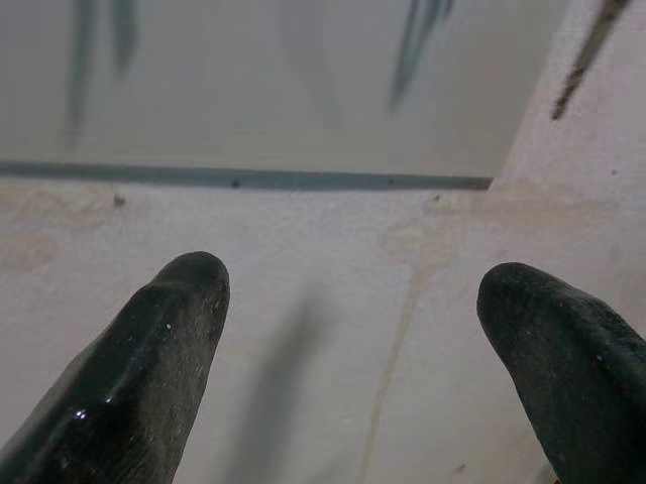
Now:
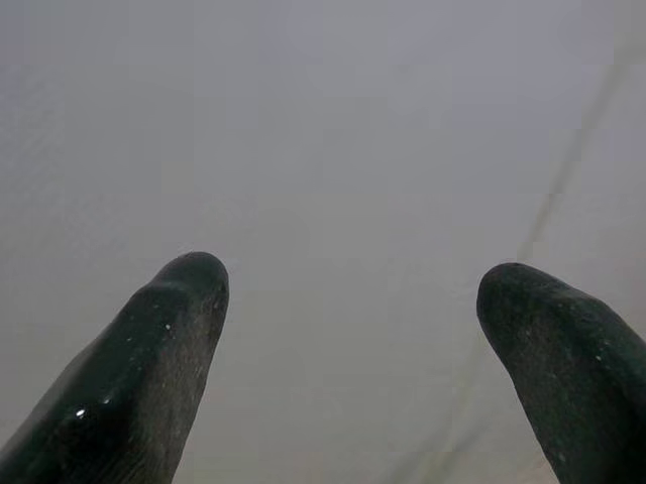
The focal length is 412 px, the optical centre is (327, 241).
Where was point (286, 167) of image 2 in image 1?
hidden
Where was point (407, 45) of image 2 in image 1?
hidden
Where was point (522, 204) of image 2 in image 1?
[367, 368]
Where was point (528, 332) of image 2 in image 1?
on the gripper
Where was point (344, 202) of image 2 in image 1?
hidden
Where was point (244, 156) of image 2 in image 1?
hidden
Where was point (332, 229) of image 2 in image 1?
hidden
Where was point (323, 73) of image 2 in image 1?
hidden
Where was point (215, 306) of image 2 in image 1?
on the gripper
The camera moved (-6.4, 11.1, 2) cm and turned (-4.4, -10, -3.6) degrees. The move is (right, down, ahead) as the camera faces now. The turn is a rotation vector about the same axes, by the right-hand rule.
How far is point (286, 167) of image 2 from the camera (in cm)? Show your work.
Same point in image 1: hidden, so can't triangulate
Estimated depth: about 27.0 cm
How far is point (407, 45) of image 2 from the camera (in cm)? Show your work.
Same point in image 1: hidden, so can't triangulate
Estimated depth: about 23.3 cm
